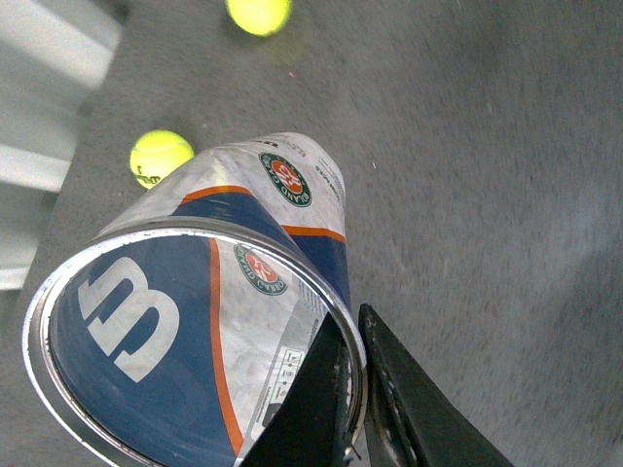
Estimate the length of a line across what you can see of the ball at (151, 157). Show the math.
True size ≈ 6.1 cm
Opposite edges: (132, 172), (180, 137)
Size in pixels = √((180 - 132)² + (172 - 137)²) = 59 px
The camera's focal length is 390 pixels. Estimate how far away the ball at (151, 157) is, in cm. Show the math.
Depth = focal length × true size / size in pixels = 390 × 6.1 / 59 = 40.3 cm
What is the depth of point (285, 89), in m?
0.426
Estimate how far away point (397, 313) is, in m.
0.372
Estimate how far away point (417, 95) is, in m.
0.398
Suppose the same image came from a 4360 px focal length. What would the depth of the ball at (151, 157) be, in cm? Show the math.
Depth = focal length × true size / size in pixels = 4360 × 6.1 / 59 = 450.8 cm
